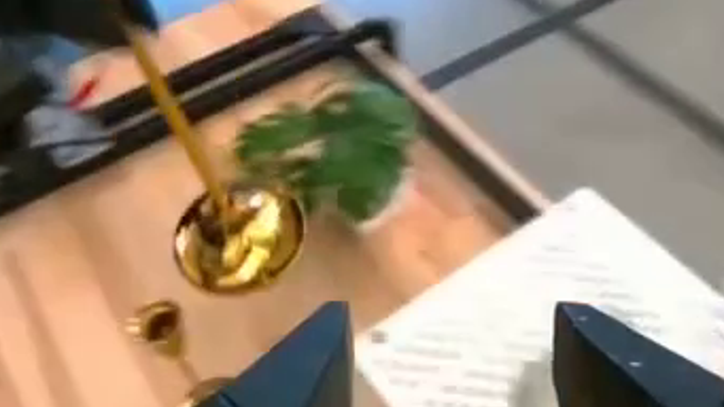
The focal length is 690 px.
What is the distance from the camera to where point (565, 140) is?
1.857 metres

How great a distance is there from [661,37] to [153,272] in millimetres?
1917

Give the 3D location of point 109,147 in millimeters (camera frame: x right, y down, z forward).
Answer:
(-262, -58, 737)

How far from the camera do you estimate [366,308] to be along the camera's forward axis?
0.610 m

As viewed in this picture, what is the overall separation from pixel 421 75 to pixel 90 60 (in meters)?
1.333

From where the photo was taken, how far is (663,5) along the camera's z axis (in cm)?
219.0

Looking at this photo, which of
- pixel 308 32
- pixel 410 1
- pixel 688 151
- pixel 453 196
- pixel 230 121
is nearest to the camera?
pixel 453 196

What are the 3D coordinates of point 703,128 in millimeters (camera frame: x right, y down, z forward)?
(944, -208, 1847)

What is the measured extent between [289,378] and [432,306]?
0.379 metres

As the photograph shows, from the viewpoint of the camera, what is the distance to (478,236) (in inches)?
25.61

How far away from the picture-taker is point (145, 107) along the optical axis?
781mm

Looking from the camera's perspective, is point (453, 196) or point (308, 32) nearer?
point (453, 196)

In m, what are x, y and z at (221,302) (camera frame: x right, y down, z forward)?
(-0.125, 0.089, 0.628)

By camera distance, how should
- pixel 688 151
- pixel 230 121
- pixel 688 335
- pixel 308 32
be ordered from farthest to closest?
pixel 688 151, pixel 308 32, pixel 230 121, pixel 688 335

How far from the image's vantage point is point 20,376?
596 mm

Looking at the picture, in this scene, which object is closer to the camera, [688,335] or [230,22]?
[688,335]

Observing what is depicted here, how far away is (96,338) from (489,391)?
1.213ft

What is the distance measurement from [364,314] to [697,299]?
0.914 feet

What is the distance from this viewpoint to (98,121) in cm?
75.7

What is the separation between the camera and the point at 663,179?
5.733 ft

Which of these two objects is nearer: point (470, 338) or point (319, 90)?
point (470, 338)

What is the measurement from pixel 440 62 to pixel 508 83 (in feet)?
0.730

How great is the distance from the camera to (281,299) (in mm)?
624
